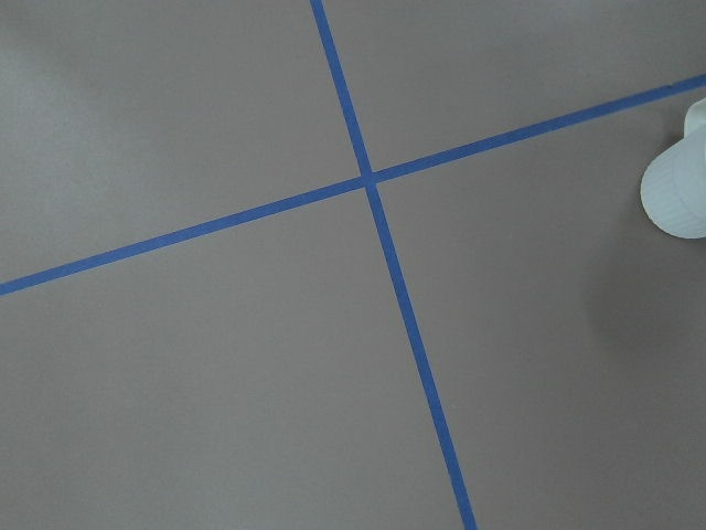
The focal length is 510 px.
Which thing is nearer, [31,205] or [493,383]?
[493,383]

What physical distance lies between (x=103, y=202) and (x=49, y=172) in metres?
0.059

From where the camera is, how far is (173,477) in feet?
1.416

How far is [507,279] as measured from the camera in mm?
429

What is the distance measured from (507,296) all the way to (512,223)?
6.2 centimetres

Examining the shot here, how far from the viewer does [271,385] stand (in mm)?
433

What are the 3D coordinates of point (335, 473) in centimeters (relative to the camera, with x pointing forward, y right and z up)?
(42.4, -1.5, -16.9)

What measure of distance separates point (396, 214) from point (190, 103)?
21.0 centimetres

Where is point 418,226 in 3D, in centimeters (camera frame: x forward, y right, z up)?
(43.8, 5.6, 3.5)

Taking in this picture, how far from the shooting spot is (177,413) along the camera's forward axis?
43.6cm

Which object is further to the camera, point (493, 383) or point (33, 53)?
point (33, 53)

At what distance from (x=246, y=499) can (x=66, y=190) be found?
0.313 m

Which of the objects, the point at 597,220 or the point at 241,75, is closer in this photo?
the point at 597,220

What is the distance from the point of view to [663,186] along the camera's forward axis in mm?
395

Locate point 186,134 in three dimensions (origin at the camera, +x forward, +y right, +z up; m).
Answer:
(0.457, -0.148, 0.119)

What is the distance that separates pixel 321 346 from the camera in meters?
0.434

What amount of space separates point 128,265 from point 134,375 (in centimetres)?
9.6

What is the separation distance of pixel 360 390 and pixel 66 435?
0.256 metres

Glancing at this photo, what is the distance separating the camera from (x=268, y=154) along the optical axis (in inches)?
17.76

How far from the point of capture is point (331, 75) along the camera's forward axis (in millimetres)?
453

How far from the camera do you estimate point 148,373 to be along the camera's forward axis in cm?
44.1
